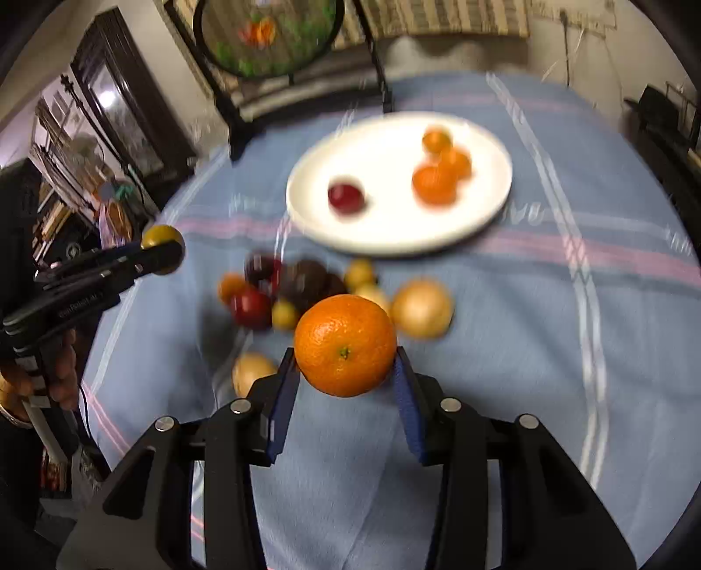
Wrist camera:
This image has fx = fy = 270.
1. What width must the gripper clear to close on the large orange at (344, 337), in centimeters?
About 4.2 centimeters, judging by the image.
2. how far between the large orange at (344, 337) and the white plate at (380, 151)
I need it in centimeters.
That's roughly 31.5 centimeters.
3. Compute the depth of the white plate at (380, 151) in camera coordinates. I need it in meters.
About 0.336 meters from the camera.
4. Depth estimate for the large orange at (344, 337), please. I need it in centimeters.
10.1 centimeters, roughly.
